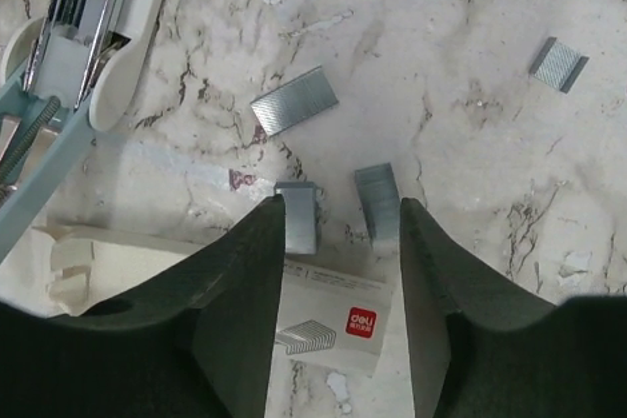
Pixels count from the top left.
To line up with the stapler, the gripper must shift left.
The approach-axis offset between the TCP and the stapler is 0.029 meters.
